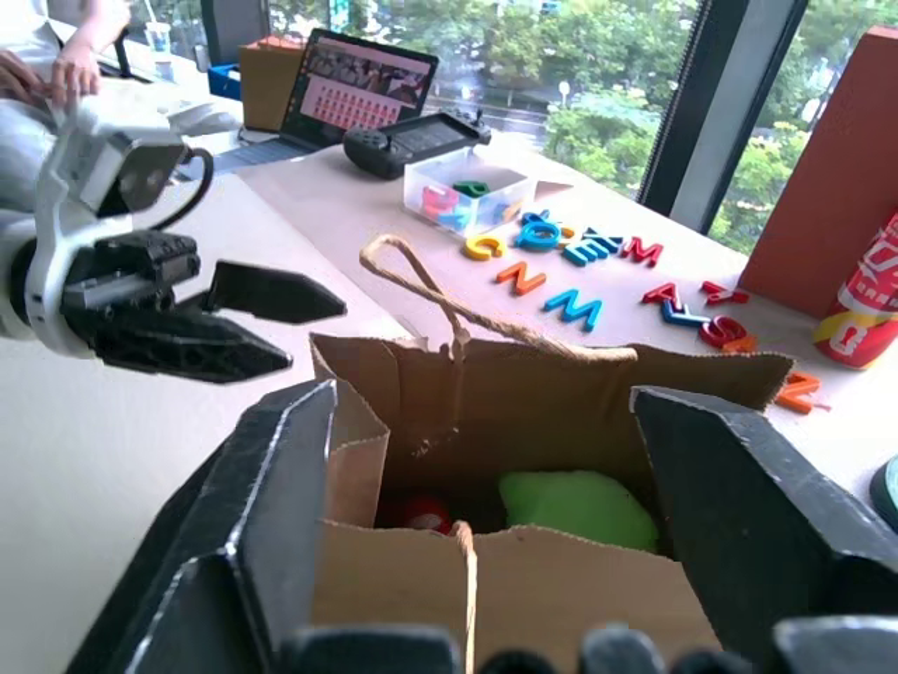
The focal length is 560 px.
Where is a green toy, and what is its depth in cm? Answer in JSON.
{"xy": [575, 507], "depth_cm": 28.2}
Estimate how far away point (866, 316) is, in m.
0.47
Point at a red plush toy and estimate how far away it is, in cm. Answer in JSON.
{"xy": [418, 516], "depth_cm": 30.1}
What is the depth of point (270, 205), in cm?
62.3
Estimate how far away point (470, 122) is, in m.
0.81
